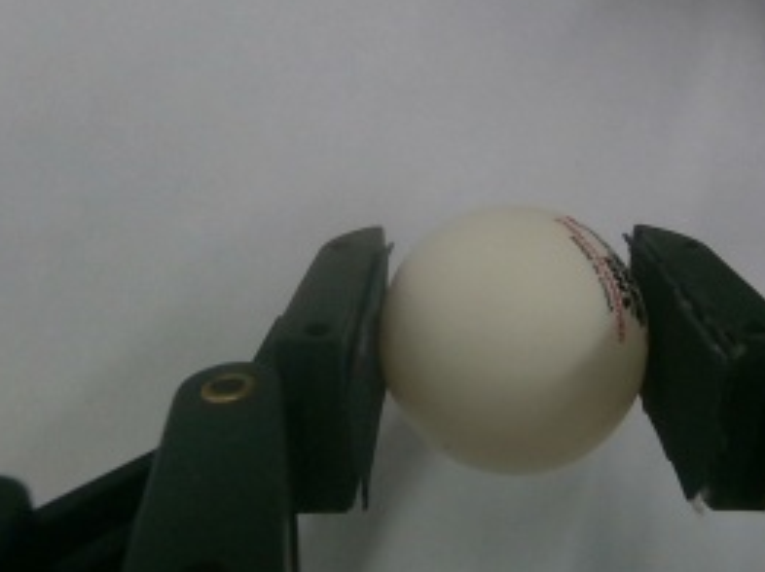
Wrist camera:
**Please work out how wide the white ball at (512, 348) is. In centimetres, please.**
3.4

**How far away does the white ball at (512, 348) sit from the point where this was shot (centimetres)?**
6.9

